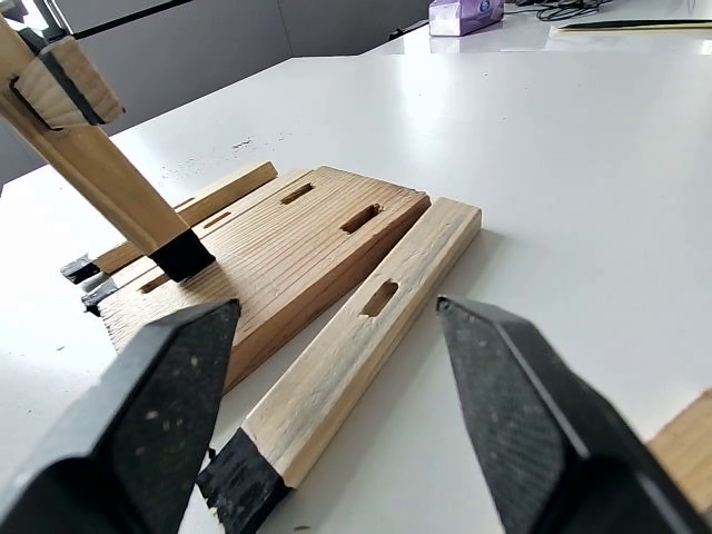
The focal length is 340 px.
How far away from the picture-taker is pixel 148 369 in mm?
63

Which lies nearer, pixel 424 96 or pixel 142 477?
pixel 142 477

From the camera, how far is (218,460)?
14.3cm

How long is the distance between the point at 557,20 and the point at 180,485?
0.823 metres

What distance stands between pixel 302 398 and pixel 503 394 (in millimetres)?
103

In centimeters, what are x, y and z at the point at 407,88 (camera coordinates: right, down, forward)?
(8.4, -29.6, 50.7)

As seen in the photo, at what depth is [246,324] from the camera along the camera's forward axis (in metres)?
0.182

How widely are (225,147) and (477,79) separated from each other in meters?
0.377

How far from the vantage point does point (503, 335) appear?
0.225 ft

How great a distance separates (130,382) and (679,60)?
0.568 metres

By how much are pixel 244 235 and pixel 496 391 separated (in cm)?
22.6

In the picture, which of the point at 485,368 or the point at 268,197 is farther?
the point at 268,197

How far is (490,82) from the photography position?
1.443 feet

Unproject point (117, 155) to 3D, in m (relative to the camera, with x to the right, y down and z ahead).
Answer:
(-0.134, -0.075, 0.193)

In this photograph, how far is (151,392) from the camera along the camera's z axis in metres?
0.062

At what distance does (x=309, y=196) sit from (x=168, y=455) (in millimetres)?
237

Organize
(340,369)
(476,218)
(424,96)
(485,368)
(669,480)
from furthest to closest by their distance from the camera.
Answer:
(424,96) → (476,218) → (340,369) → (485,368) → (669,480)

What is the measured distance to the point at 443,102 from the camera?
0.431 metres

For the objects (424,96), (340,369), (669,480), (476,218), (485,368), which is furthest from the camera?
(424,96)

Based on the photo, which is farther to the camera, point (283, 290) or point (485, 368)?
point (283, 290)

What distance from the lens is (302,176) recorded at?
1.007 ft

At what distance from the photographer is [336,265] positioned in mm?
201

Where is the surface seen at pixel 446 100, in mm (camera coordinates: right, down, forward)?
(121, -236, 431)
